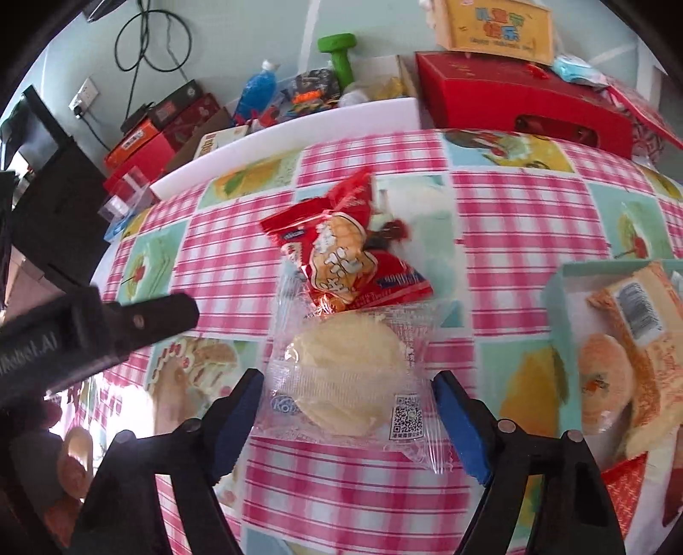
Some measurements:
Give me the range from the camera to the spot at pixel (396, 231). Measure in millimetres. 169mm.
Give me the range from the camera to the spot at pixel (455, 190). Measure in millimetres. 166mm.
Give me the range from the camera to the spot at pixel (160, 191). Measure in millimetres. 324mm.
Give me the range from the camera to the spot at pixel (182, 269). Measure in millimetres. 218mm.
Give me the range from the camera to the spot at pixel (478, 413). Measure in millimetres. 78mm.
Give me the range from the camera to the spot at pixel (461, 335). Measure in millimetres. 134mm.
